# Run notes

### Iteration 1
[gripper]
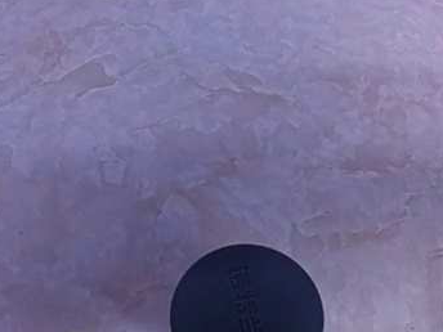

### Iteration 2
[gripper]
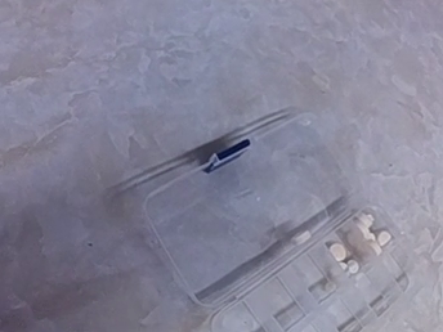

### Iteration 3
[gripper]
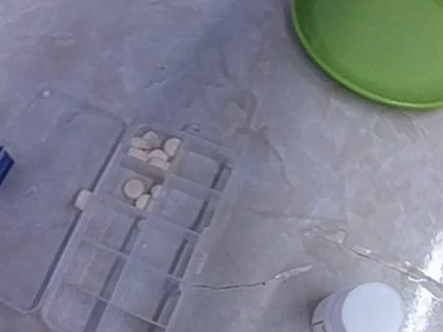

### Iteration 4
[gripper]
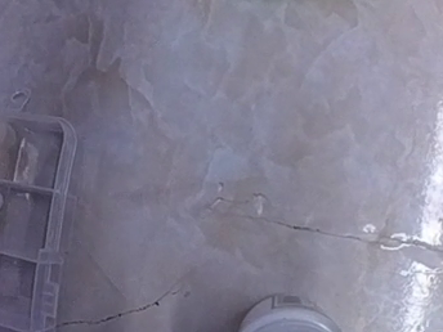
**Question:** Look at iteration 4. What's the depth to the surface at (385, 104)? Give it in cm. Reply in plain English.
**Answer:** I'd say 16.3 cm.

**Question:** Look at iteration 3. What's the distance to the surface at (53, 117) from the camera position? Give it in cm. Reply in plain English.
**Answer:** Around 27.9 cm.

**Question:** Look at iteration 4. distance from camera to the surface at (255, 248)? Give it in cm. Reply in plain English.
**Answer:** 15.8 cm.

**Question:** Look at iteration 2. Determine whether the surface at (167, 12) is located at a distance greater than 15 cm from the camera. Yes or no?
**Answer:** Yes.

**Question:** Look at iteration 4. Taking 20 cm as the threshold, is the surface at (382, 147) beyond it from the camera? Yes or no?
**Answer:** No.

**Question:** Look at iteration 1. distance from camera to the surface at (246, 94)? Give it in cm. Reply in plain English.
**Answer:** The camera is 31.8 cm from the surface at (246, 94).

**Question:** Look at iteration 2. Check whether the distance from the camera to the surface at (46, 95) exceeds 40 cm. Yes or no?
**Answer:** No.

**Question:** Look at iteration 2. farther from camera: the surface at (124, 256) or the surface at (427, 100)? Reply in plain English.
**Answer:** The surface at (427, 100) is the more distant one.

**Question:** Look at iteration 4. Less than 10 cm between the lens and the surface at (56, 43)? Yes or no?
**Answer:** No.

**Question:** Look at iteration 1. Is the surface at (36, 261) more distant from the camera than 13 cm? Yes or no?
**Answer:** Yes.

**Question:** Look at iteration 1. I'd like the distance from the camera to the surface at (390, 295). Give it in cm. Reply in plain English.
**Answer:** It's roughly 25.7 cm from the lens.

